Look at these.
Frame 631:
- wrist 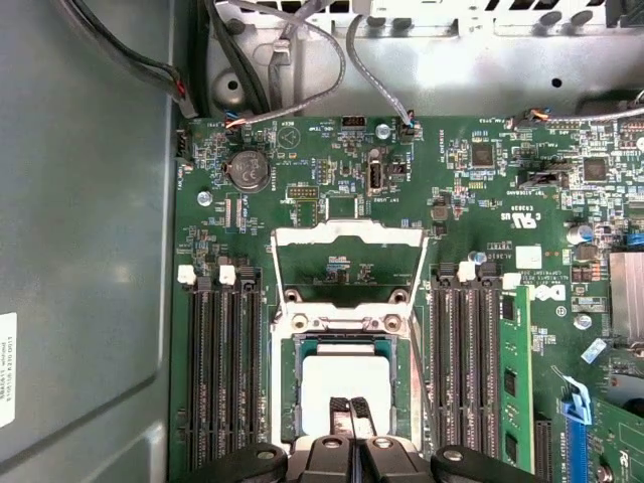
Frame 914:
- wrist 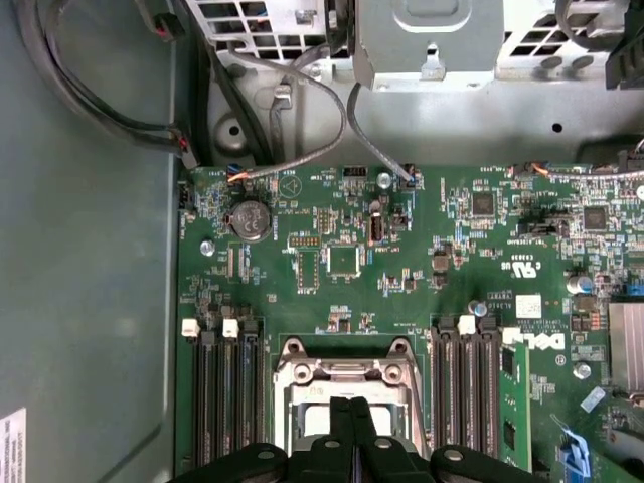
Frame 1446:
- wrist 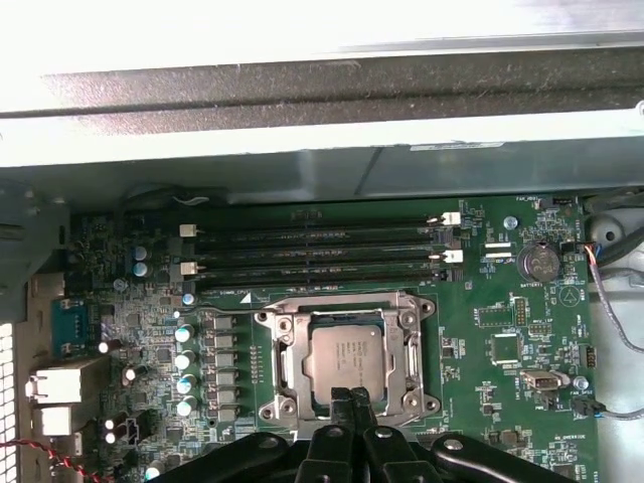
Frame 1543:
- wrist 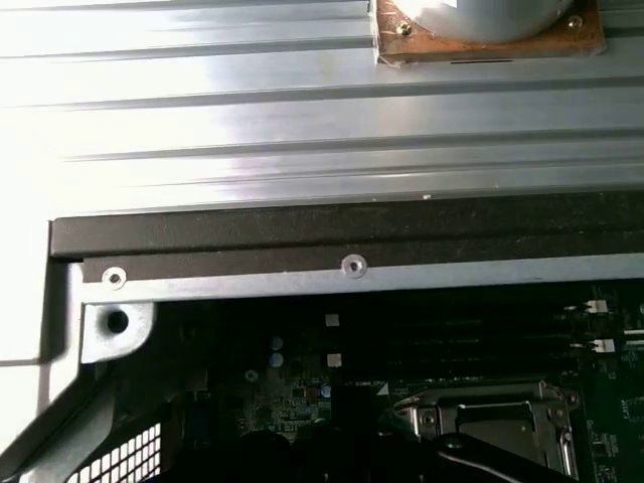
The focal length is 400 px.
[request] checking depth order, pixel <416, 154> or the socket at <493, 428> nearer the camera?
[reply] Should be the socket at <493, 428>.
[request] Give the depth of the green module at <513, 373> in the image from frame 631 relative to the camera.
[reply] Around 7 inches.
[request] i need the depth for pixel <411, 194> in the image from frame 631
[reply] I'd say 8 inches.
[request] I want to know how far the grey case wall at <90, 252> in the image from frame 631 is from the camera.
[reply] Around 6 inches.
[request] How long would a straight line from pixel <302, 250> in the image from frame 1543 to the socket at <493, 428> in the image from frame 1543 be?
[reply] Looks like 7 inches.
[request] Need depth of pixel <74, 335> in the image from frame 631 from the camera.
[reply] Approximately 5 inches.
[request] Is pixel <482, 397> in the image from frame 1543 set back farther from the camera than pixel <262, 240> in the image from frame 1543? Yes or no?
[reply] yes
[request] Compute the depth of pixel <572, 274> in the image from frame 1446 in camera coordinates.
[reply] Roughly 9 inches.
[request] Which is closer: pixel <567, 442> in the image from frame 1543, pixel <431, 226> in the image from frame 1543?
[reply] Pixel <431, 226> in the image from frame 1543 is nearer the lens.
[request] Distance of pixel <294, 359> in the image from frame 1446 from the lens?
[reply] Pixel <294, 359> in the image from frame 1446 sits about 9 inches away.
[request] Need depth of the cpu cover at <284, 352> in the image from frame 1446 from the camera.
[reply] Maybe 9 inches.
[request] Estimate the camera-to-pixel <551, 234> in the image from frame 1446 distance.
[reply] Approximately 9 inches.
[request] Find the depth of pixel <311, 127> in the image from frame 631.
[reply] About 8 inches from the camera.
